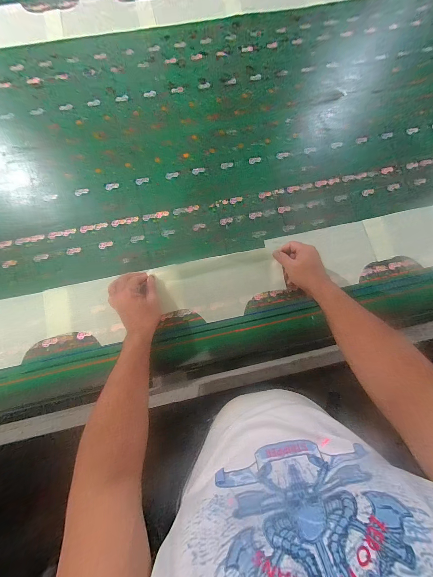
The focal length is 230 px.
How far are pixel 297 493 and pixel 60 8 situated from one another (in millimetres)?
1275

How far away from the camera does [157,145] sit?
602 millimetres

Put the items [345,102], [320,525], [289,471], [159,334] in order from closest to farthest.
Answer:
[320,525] → [289,471] → [159,334] → [345,102]

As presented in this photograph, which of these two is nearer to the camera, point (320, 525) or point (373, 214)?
point (320, 525)

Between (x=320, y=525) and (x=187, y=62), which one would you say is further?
(x=187, y=62)

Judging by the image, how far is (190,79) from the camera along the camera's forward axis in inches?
25.34

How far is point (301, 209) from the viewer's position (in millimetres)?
574

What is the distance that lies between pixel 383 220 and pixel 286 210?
25.9 cm

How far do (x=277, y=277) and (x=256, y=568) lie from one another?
0.451 meters

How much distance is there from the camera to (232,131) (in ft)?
2.026

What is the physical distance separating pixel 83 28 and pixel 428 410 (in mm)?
1200

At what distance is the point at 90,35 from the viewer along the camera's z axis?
656 mm

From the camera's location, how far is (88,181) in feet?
1.905

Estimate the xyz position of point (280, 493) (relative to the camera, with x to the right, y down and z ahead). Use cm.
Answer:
(7.3, 23.3, 25.6)

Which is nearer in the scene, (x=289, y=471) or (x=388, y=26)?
(x=289, y=471)

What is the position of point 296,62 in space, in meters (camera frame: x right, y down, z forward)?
(0.237, -0.665, 0.663)

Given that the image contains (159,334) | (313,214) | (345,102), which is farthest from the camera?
(345,102)

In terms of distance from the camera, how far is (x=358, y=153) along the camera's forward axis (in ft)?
2.044

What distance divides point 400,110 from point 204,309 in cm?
77.5

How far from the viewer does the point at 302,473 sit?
0.270 m

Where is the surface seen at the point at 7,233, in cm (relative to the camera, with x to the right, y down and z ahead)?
(-51.6, -13.5, 55.5)

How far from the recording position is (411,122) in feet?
2.043

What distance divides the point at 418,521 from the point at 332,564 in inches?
3.14
